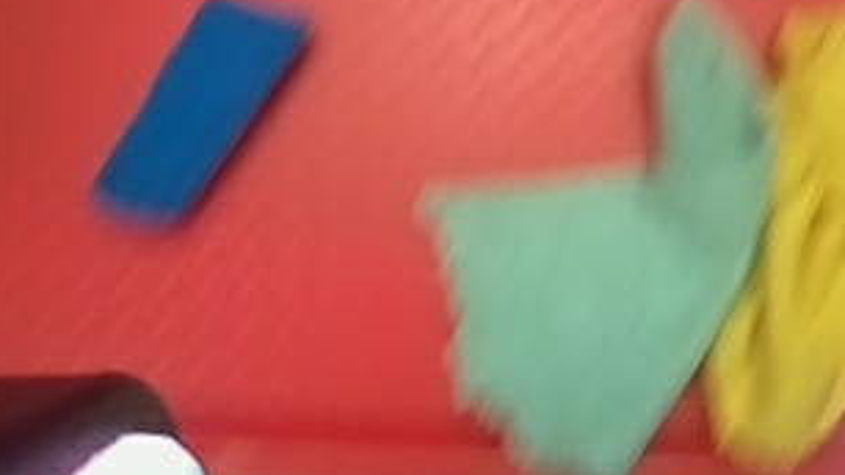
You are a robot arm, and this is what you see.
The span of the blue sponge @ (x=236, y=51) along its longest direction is 3 inches.
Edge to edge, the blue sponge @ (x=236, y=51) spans 1 inch.
